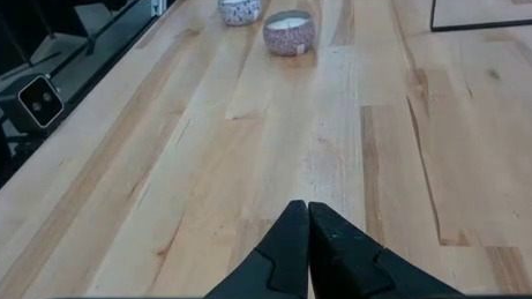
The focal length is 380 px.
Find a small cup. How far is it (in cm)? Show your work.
Location: (240, 5)
Edges: (219, 11), (260, 3)
Apparent size = sqrt((260 - 219)**2 + (11 - 3)**2) = 42 px
Actual size ~ 6.0 cm
Distance = focal length * actual size / apparent size = 380 * 6.0 / 42 = 54.3 cm
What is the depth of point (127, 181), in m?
0.320
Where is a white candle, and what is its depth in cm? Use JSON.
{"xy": [289, 22], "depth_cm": 44.3}
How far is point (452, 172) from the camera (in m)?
0.274
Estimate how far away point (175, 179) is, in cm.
31.3
